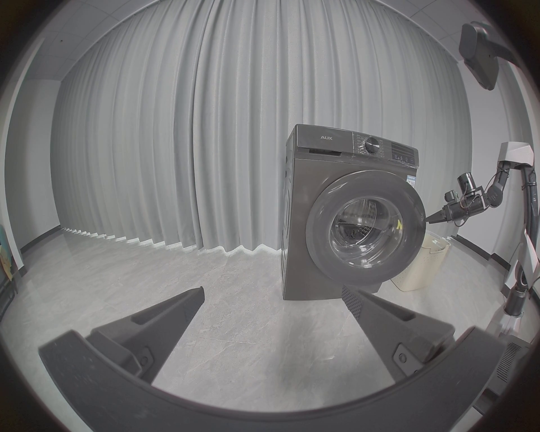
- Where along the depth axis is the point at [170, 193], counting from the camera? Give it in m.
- 1.058 m.
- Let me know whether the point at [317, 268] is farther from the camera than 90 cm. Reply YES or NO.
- NO.
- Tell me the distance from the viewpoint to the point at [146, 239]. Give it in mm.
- 1214 mm.
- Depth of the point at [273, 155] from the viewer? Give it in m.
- 0.958 m.
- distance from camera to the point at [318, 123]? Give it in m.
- 0.904 m.
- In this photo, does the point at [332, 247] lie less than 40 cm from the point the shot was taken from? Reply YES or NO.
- NO.
